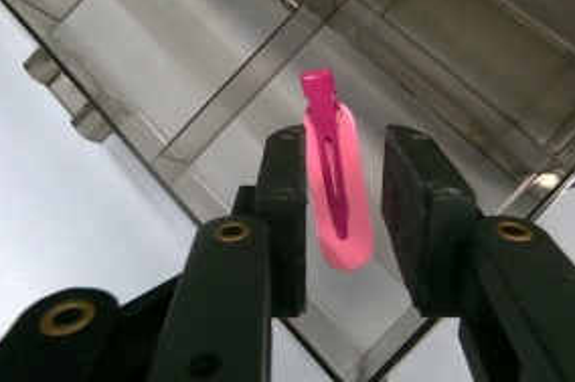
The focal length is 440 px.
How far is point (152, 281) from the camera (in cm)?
15.4
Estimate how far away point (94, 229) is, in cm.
16.2
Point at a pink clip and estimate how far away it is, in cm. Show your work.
Position in the image: (335, 160)
Edge pixels: (318, 69), (350, 267)
Size in pixels = sqrt((350 - 318)^2 + (267 - 69)^2) = 201 px
Actual size: about 4.2 cm
Depth = focal length * actual size / size in pixels = 440 * 4.2 / 201 = 9.2 cm
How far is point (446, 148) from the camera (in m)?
0.150
